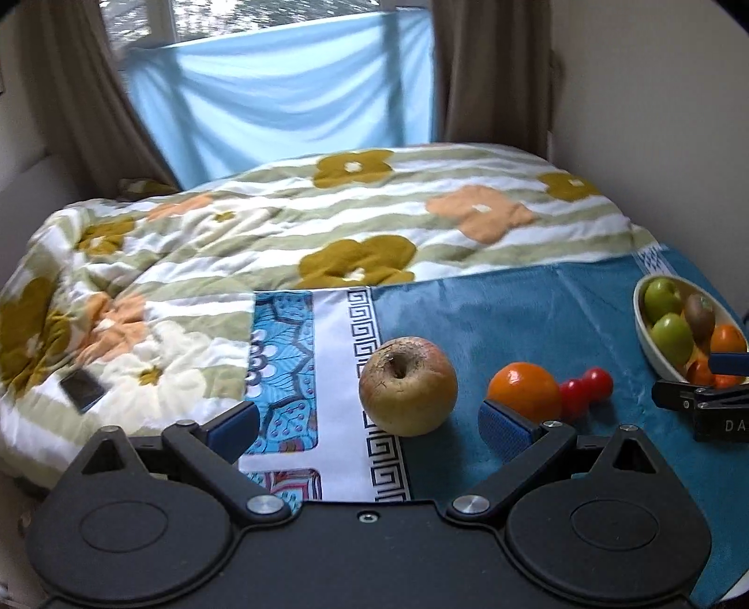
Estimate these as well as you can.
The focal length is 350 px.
Which way, up or down in the image, would the wrinkled apple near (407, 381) have to slide to end up at the blue cloth near (230, 104)?
=> up
To reach where the blue cloth near (230, 104) sits, must the wrinkled apple move closer to the camera or farther from the camera?
=> farther
Compared with the dark phone, is the wrinkled apple on the right or the left in the picture?
=> right
If the dark phone near (82, 388) marks the destination, how far should the blue cloth near (230, 104) travel left/right, up/down and forward/back as the camera sees it?
=> 1.2 cm to the left; 107.7 cm down; 64.9 cm back
Suppose the fingers open to 5 cm. Is the wrinkled apple narrow enough to slip between them?
=> no
